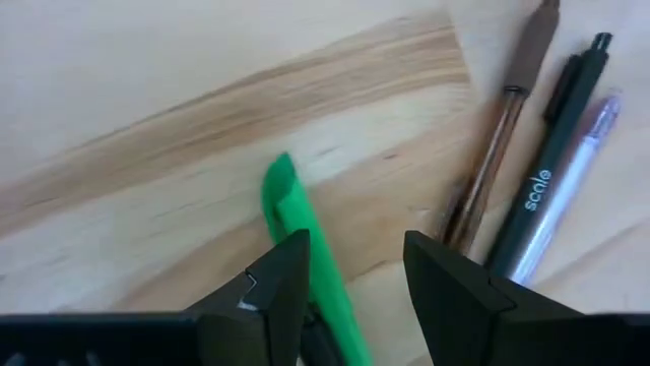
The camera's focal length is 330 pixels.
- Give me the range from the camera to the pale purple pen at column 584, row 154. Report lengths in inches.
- 5.3 inches, roughly.
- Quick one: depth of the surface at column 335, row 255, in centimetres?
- Estimated at 12.7 centimetres.
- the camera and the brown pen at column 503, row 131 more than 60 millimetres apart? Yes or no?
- Yes.
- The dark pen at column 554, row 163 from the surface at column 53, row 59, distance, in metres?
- ~0.183 metres
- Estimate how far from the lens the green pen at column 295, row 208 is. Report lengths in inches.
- Close to 4.5 inches.
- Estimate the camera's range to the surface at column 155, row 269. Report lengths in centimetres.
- 11.4 centimetres from the camera.
